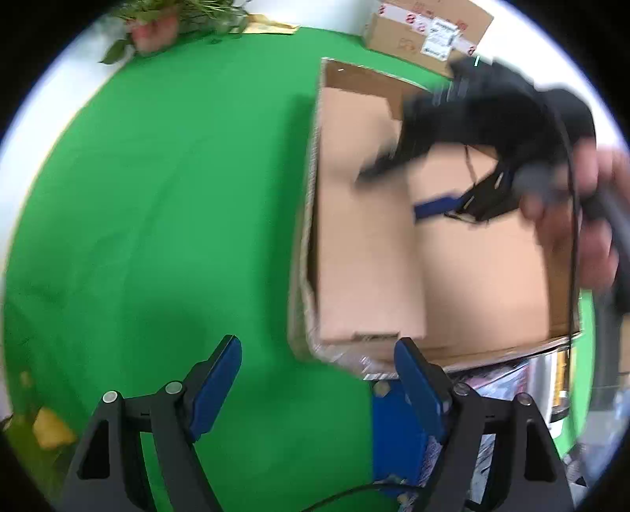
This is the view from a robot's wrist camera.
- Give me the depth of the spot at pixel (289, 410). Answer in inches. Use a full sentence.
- From the lens, the spot at pixel (289, 410) is about 7.5 inches away.
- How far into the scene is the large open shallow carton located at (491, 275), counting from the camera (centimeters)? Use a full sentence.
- Along the camera's viewing axis, the large open shallow carton located at (491, 275) is 26.9 centimeters out.
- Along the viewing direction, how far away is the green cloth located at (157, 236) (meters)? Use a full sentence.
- The estimated depth of the green cloth located at (157, 236) from the camera is 0.211 meters.
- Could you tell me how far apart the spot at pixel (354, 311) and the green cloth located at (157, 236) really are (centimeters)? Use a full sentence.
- The direct distance between the spot at pixel (354, 311) and the green cloth located at (157, 236) works out to 20.8 centimeters.
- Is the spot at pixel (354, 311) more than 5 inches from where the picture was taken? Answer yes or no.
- yes
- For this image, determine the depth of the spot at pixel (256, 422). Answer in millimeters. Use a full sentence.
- Along the camera's viewing axis, the spot at pixel (256, 422) is 182 millimeters out.
